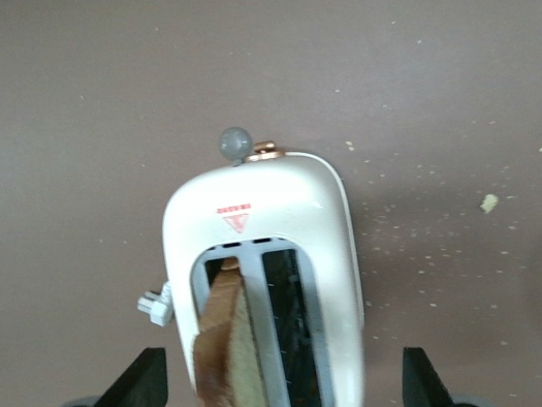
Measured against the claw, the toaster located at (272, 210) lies left.
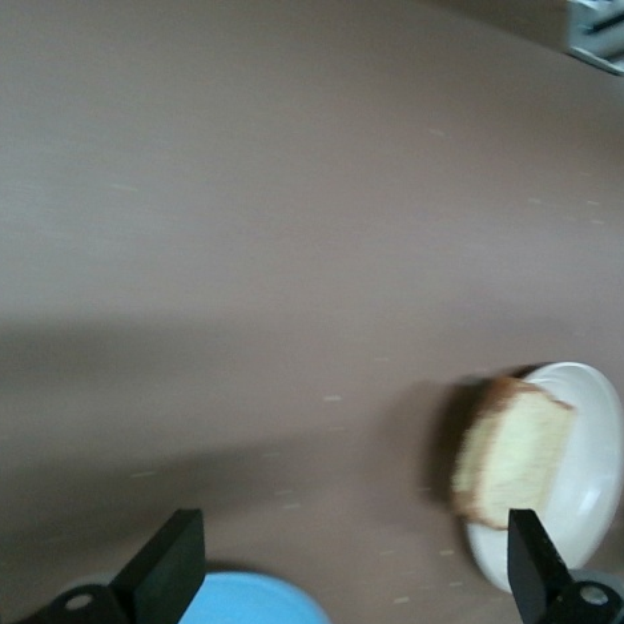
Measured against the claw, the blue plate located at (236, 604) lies left.
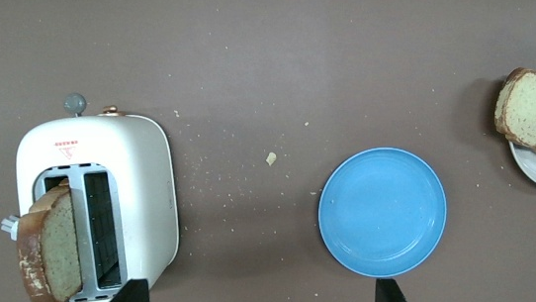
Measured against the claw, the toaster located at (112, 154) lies left.
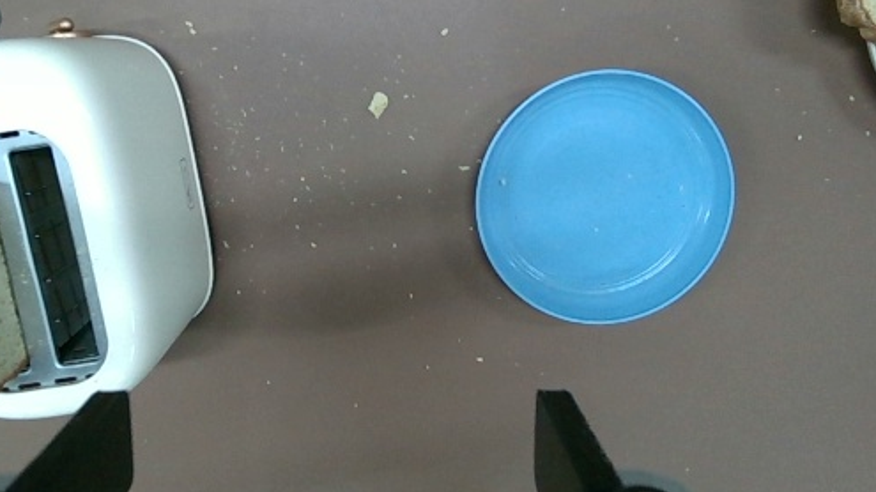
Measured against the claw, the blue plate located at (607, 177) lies right.
